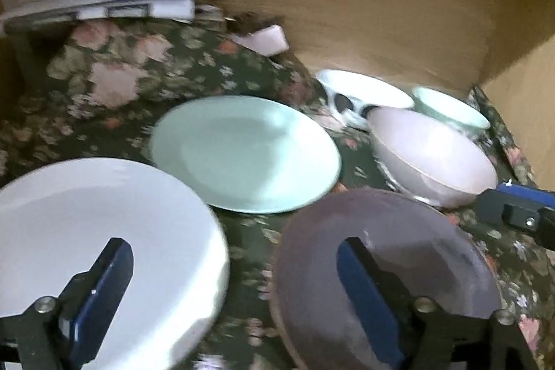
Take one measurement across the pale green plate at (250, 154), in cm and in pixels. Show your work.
Actual size ≈ 18.4 cm
Edges: (152, 135), (339, 173)
Size in the image = √((339 - 152)² + (173 - 135)²) = 191 px
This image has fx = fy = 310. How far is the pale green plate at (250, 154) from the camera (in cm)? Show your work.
Distance from the camera = focal length · actual size / size in the image = 310 · 18.4 / 191 = 29.9 cm
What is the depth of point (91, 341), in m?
0.066
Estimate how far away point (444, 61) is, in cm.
44.1
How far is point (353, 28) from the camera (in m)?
0.419
